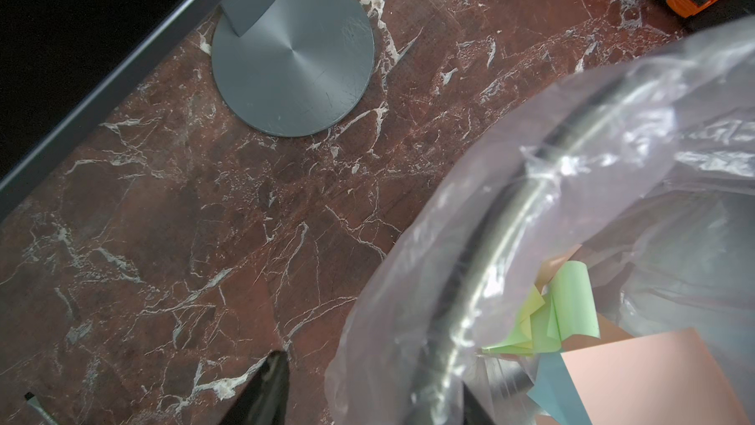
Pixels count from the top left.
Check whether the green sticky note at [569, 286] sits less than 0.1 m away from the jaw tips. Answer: no
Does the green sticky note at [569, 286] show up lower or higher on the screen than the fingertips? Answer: higher
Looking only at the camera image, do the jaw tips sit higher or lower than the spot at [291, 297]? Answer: lower
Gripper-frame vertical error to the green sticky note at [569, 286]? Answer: down: 0.063 m
